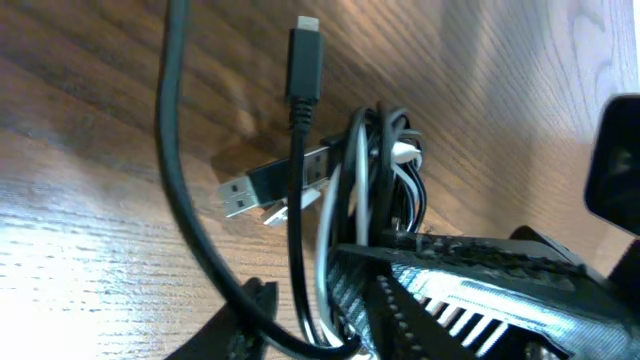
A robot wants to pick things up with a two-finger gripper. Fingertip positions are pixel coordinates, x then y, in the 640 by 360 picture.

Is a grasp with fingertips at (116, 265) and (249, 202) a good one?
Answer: Yes

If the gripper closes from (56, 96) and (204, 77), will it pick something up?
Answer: No

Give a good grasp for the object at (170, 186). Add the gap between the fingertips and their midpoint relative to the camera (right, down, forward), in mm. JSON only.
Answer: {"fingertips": [[128, 249], [227, 185]], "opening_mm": 38, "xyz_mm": [-49, 12, 111]}

